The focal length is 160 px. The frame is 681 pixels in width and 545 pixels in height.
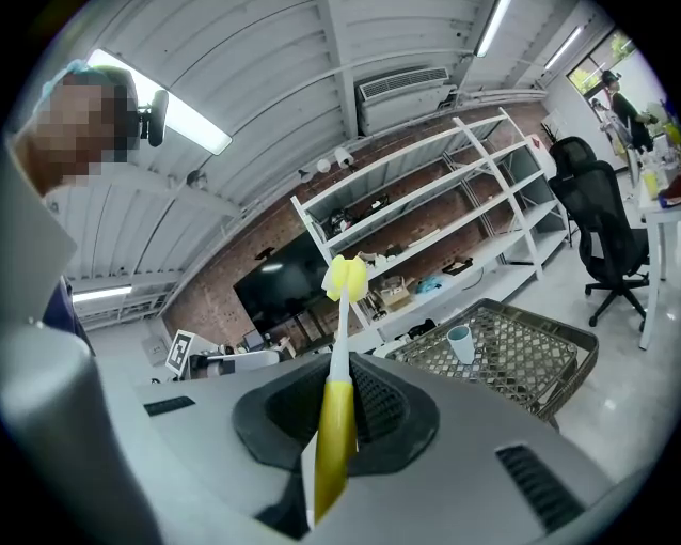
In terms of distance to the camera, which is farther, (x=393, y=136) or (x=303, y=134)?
(x=393, y=136)

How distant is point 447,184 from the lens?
56.22 inches

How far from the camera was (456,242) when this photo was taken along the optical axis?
178.6 centimetres

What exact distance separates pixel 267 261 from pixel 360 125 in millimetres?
2061

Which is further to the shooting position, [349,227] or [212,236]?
[212,236]

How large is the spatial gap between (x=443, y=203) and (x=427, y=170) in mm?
488

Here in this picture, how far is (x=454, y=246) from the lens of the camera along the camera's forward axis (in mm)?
1794

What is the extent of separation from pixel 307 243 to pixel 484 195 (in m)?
2.402

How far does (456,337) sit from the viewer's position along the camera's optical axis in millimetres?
473

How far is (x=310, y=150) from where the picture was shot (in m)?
1.914

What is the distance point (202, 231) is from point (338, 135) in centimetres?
251.8

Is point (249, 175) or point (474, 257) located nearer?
point (474, 257)

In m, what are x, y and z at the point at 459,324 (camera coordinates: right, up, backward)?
(0.567, -0.248, -0.651)

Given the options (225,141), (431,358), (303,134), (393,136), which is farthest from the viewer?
(393,136)

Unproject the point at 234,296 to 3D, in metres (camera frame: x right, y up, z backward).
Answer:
(-1.663, -0.377, -2.264)

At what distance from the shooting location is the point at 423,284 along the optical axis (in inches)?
55.99

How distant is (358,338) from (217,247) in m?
2.451

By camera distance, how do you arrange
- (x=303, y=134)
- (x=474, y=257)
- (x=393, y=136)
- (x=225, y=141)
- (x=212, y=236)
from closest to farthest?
(x=225, y=141) → (x=474, y=257) → (x=303, y=134) → (x=393, y=136) → (x=212, y=236)

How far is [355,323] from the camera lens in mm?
2047

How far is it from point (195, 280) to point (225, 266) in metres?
0.868

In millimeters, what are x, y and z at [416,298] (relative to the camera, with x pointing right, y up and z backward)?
(677, -233, -1350)

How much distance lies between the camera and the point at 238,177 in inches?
66.40

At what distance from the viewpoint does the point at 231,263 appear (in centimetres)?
223.7
